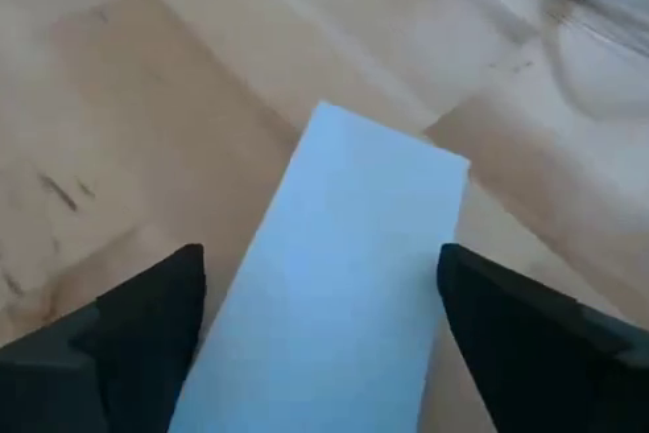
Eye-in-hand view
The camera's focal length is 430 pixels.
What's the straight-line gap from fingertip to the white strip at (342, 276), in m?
0.004 metres
